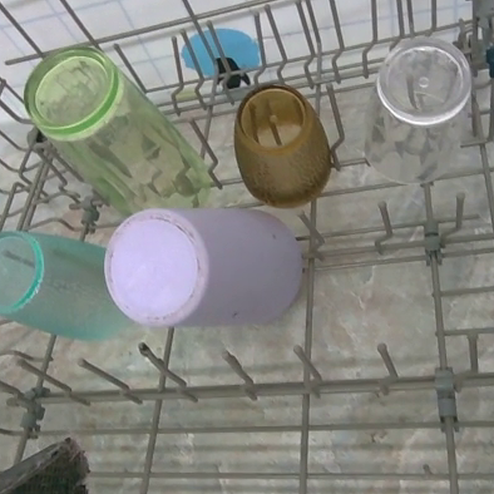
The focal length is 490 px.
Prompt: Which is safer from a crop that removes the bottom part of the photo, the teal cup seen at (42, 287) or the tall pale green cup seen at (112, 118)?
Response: The tall pale green cup

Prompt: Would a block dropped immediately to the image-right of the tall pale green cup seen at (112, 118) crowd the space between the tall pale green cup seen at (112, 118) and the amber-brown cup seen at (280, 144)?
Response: Yes

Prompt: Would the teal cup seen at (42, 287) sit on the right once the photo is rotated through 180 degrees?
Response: Yes

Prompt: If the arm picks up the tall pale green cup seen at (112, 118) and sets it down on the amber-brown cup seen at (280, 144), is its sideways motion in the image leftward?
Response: No

